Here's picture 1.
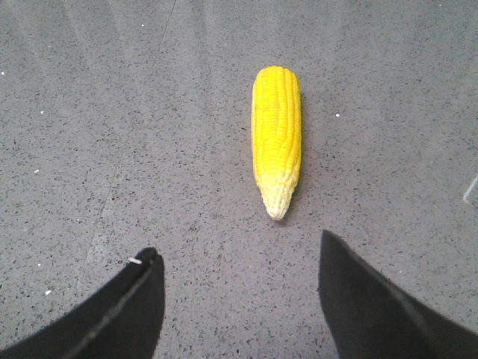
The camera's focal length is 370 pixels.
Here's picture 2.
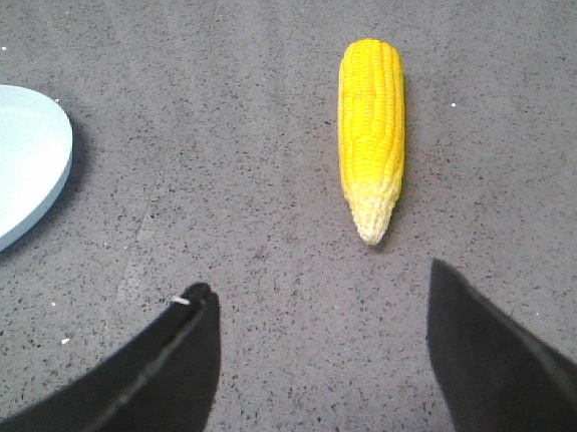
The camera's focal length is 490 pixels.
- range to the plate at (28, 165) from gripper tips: 338 mm
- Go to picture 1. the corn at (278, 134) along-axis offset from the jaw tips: 221 mm
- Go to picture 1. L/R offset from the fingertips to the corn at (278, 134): 32 mm to the right
